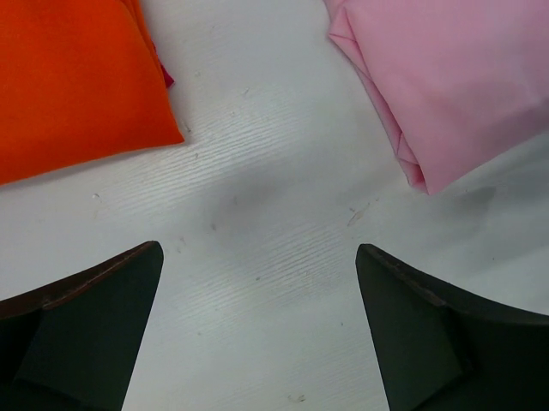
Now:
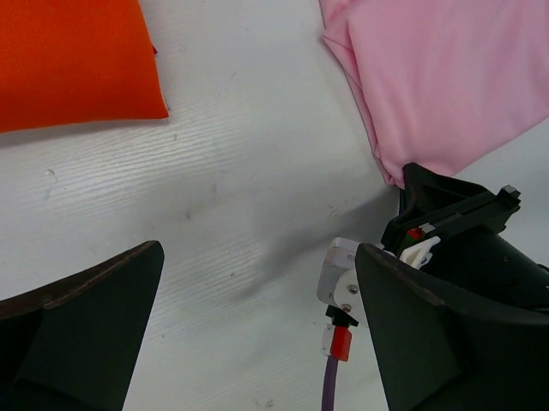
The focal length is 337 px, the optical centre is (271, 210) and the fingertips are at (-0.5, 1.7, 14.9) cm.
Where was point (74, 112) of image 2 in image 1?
[101, 149]
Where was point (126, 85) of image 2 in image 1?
[141, 120]
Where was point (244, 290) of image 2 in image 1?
[271, 292]
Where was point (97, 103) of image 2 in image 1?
[119, 139]
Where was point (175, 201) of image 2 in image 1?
[201, 214]
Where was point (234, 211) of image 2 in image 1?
[256, 220]
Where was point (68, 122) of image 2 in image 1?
[99, 157]
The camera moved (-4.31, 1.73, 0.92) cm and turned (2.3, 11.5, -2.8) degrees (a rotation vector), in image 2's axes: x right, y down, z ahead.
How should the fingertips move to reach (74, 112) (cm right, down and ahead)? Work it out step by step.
In image 1: (101, 149)
Lens distortion: small
Without the rotation = (101, 149) rotated by (-2.3, -11.5, 2.8) degrees = (10, 145)
Shift in x = 10 − 74 = -64 px
Pixels from centre = 10 − 271 = -261 px
Depth = (focal length × move right − pixels from centre × move ahead) ÷ shift = (337 × (-4.31) − (-261) × 0.92) ÷ (-64) = (-1452.47 − (-240.12)) ÷ (-64) = -1212.35 ÷ (-64) = 18.9 cm
Right of the camera ≈ -11.2 cm
Down from the camera ≈ -5.6 cm
Offset = (right, down, depth) − fingertips = (-11.2, -5.6, 18.9) − (-0.5, 1.7, 14.9) = (-10.7, -7.3, 4.0) cm
Between the fingers? no
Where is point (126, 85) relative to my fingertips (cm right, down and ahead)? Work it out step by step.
In image 1: (141, 120)
Lens distortion: small
Without the rotation = (141, 120) rotated by (-2.3, -11.5, 2.8) degrees = (62, 117)
Shift in x = 62 − 126 = -64 px
Pixels from centre = 62 − 271 = -209 px
Depth = (focal length × move right − pixels from centre × move ahead) ÷ shift = (337 × (-4.31) − (-209) × 0.92) ÷ (-64) = (-1452.47 − (-192.28)) ÷ (-64) = -1260.19 ÷ (-64) = 19.7 cm
Right of the camera ≈ -8.6 cm
Down from the camera ≈ -7.5 cm
Offset = (right, down, depth) − fingertips = (-8.6, -7.5, 19.7) − (-0.5, 1.7, 14.9) = (-8.1, -9.2, 4.8) cm
Between the fingers? no
